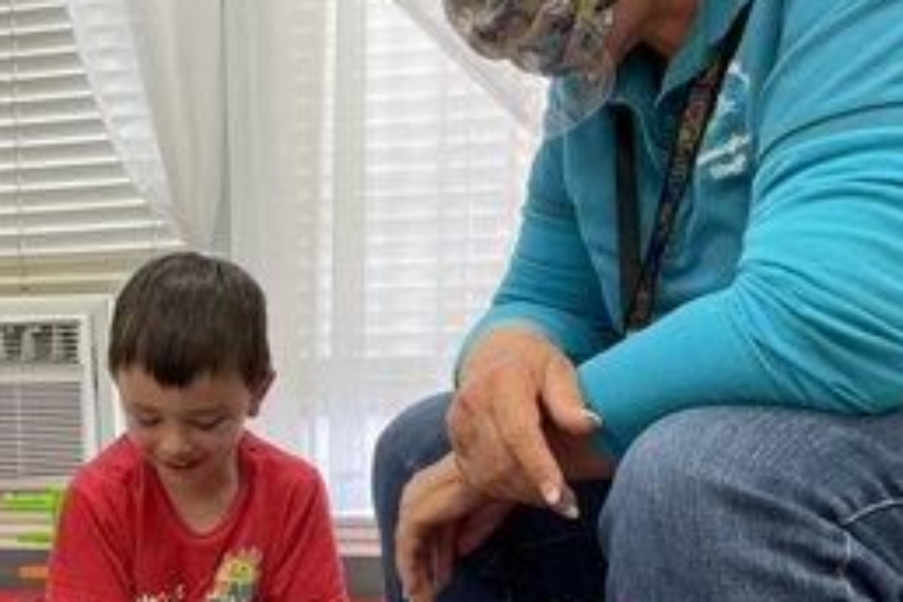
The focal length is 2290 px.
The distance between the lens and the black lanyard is 1.68 m.
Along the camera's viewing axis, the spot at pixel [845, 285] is 1.40 m out.
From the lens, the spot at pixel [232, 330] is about 2.23 m away.
